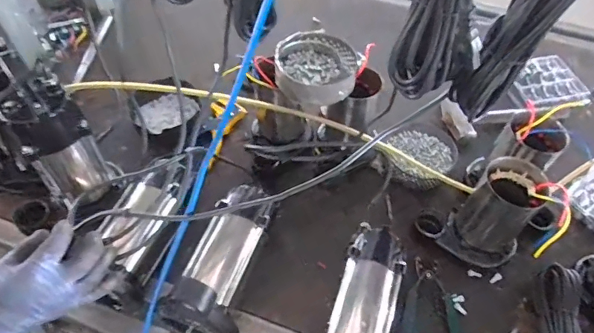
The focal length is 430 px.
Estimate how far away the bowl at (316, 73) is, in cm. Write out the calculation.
Edge pixels: (274, 66), (359, 66)
True size ~ 14.2 cm
Size in the image = 359 - 274 = 85 px
Depth = focal length * true size / size in the image = 430 * 14.2 / 85 = 71.8 cm
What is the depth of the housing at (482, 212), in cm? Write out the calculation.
Edge pixels: (519, 158), (453, 256)
True size ~ 19.2 cm
Size in the image = sqrt((519 - 453)**2 + (256 - 158)**2) = 118 px
Depth = focal length * true size / size in the image = 430 * 19.2 / 118 = 70.0 cm
